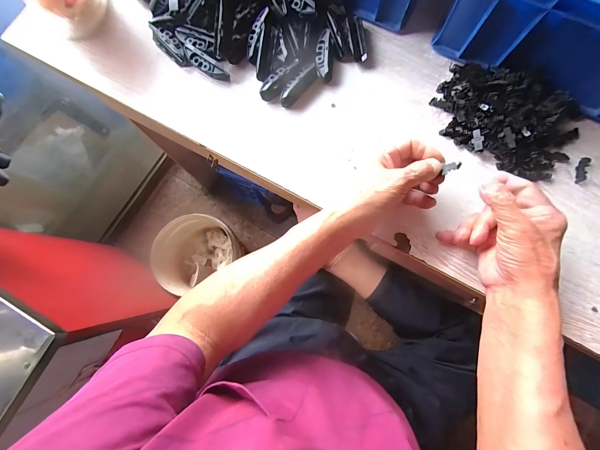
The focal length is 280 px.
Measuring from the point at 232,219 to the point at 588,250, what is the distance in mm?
1034

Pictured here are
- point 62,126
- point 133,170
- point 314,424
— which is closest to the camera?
point 314,424

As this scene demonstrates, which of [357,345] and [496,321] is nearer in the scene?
[496,321]

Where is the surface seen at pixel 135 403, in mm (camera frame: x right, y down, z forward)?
(-126, 137, 215)

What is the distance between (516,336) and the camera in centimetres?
26.4

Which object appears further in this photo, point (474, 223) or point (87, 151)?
point (87, 151)

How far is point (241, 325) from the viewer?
0.31 meters

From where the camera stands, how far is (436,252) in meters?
0.35

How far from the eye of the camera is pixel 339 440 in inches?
10.25

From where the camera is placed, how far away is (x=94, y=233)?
4.082 ft

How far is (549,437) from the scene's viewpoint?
235mm

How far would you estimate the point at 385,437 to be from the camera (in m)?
0.28

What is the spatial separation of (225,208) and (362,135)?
2.862 feet

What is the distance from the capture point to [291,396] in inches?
12.34

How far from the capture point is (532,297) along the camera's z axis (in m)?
0.26

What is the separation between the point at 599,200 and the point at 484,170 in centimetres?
14.4

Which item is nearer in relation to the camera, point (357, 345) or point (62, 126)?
point (357, 345)

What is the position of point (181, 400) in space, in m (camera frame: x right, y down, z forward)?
(-0.101, 0.150, 0.239)

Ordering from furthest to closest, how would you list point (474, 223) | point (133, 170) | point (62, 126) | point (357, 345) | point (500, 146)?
point (133, 170), point (62, 126), point (357, 345), point (500, 146), point (474, 223)

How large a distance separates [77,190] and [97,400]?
45.53 inches

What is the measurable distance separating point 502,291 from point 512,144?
18.7 centimetres

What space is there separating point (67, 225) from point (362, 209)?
4.277ft

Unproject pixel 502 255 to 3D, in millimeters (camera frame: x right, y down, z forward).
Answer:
(200, 30, 276)
